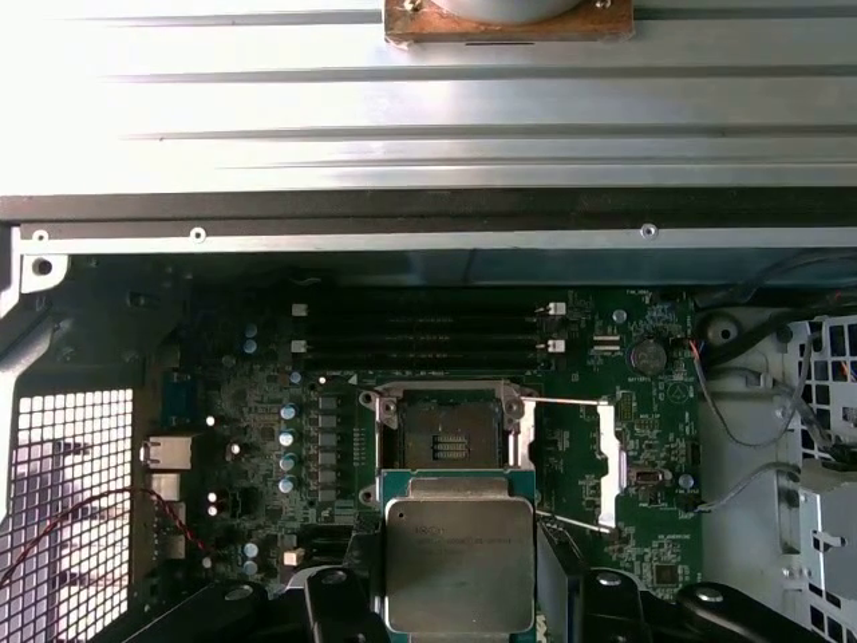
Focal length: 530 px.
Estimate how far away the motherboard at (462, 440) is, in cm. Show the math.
Real size ≈ 28.0 cm
Opposite edges: (195, 437), (697, 444)
Size in the image = √((697 - 195)² + (444 - 437)²) = 502 px
Distance = focal length × real size / size in the image = 530 × 28.0 / 502 = 29.6 cm
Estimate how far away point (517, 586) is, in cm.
14.3
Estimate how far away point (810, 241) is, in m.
0.158
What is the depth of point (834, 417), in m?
0.279
